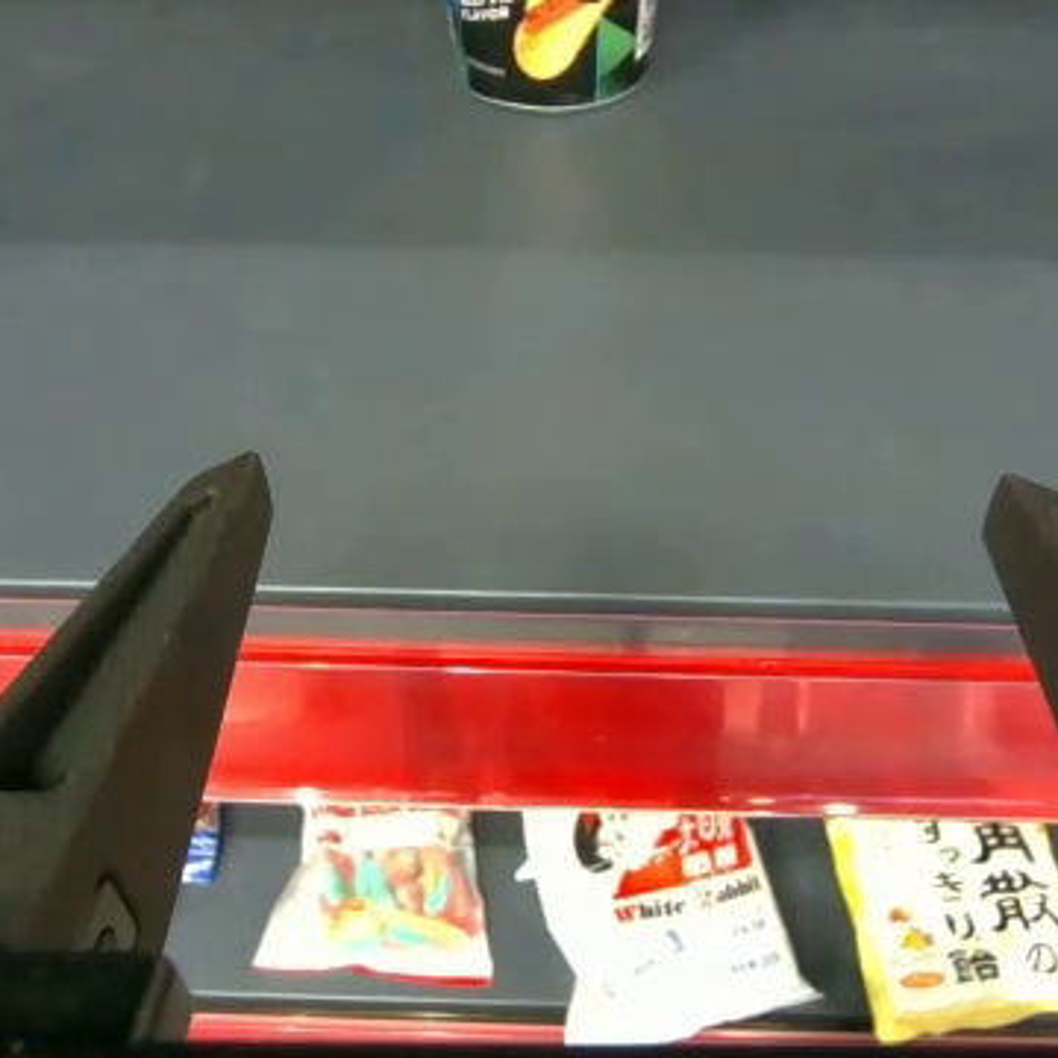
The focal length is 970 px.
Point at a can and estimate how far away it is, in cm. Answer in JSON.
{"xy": [553, 54], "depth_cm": 26.4}
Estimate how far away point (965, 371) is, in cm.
20.5
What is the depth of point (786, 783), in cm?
18.0
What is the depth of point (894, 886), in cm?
48.1
